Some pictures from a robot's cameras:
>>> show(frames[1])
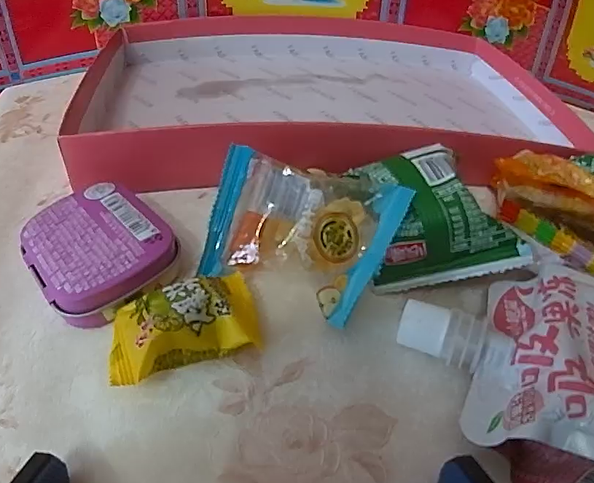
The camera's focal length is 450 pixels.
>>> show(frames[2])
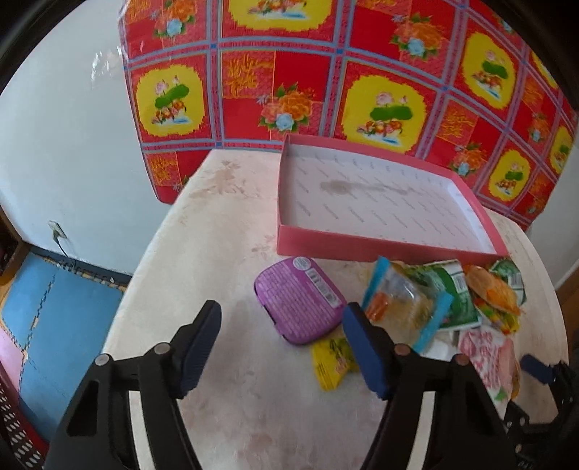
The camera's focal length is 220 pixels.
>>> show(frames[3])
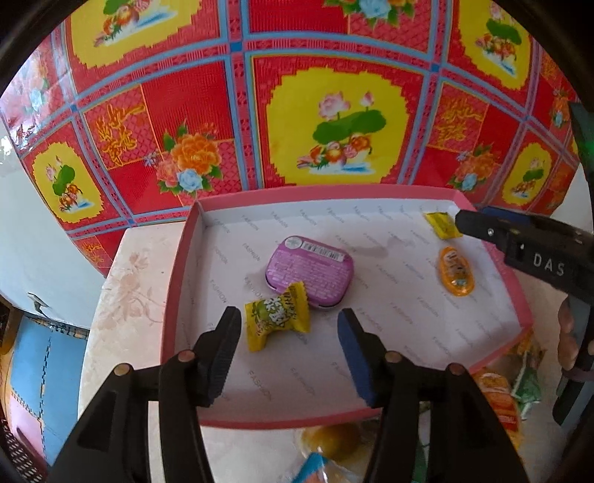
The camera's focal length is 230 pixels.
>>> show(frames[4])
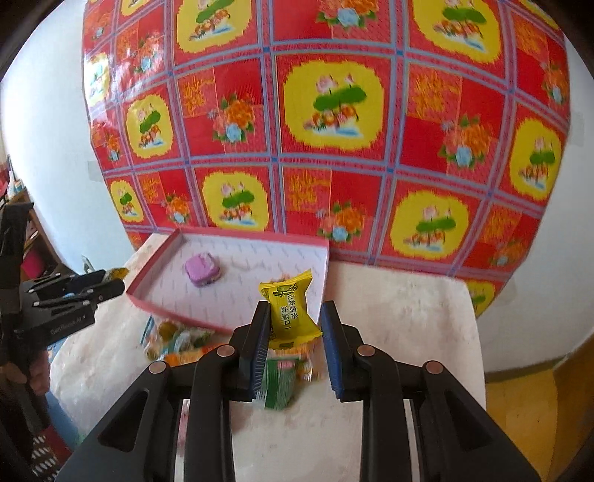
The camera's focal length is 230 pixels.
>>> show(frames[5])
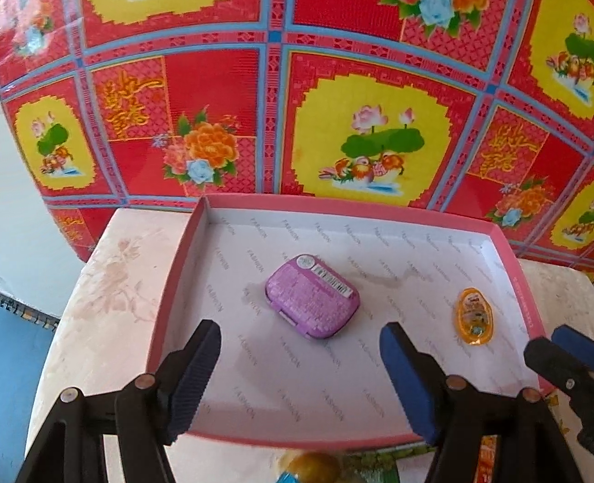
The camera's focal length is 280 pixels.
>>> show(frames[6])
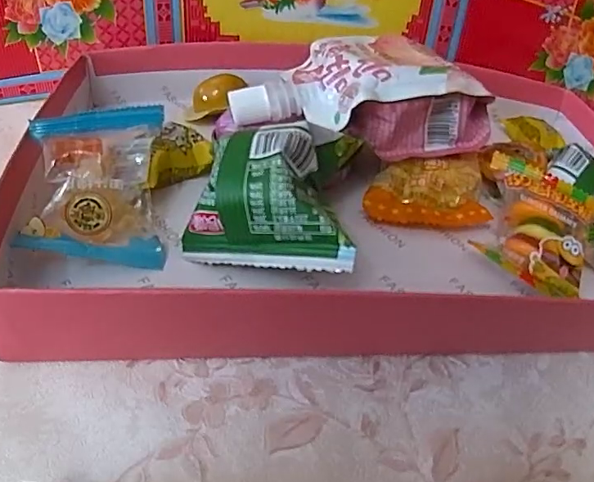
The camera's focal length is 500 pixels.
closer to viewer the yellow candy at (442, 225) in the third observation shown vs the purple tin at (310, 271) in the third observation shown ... The purple tin
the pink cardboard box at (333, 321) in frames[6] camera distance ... 5.1 inches
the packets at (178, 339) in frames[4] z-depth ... 8.2 inches
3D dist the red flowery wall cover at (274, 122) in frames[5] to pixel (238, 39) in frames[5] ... 2.5 inches
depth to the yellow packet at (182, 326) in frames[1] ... 4.5 inches
